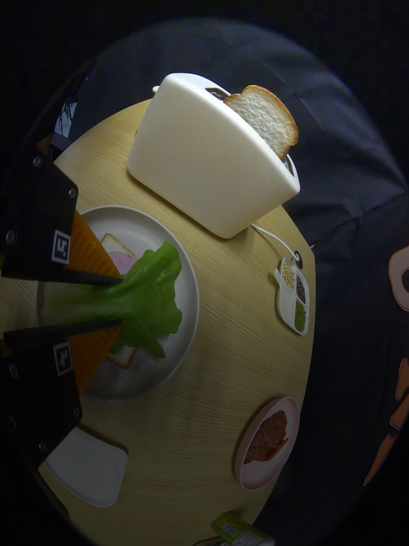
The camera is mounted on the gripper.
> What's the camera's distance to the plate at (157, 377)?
around 17.3 centimeters
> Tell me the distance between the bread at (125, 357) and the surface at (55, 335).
around 12.7 centimeters
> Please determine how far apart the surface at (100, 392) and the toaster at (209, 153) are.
around 27.7 centimeters
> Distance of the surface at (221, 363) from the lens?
around 25.9 centimeters
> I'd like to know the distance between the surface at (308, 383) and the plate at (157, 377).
around 58.7 centimeters
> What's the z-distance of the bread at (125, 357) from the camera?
around 16.6 centimeters
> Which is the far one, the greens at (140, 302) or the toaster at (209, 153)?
the toaster
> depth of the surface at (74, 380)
around 5.8 centimeters
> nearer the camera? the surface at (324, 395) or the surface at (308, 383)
the surface at (324, 395)
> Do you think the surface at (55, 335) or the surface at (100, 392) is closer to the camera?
the surface at (55, 335)
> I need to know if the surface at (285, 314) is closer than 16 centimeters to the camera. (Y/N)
N
